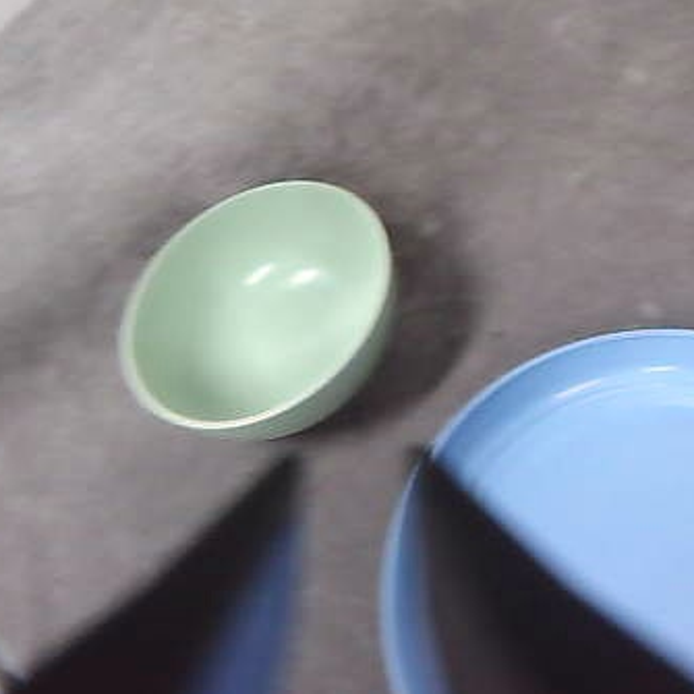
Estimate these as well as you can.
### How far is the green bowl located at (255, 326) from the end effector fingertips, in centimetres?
37

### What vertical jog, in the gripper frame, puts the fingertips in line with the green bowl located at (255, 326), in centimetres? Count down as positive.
14

